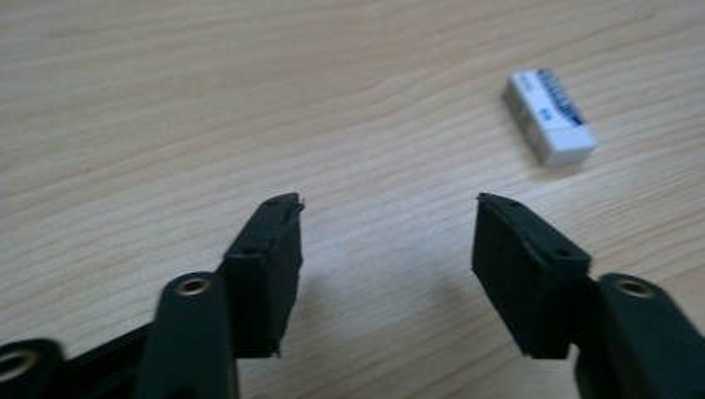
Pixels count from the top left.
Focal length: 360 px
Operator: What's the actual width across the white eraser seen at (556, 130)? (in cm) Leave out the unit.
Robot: 2.1
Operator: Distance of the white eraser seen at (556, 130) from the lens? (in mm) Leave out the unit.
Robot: 134
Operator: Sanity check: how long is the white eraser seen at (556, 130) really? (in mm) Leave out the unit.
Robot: 44
